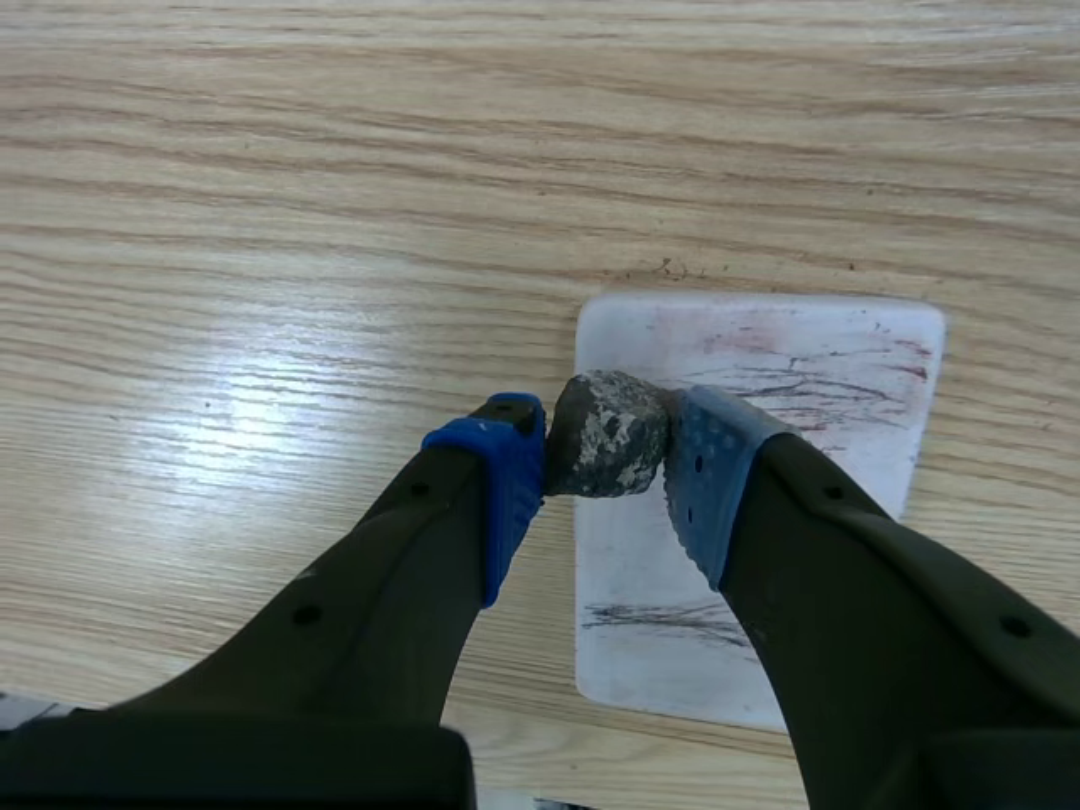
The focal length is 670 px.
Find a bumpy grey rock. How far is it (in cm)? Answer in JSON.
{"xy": [606, 427], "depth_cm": 12.4}
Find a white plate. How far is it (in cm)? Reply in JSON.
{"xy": [658, 583], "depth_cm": 13.8}
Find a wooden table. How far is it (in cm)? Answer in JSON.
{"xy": [255, 253], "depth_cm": 13.8}
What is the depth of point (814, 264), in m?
0.117
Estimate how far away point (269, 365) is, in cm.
15.0
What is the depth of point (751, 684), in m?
0.146
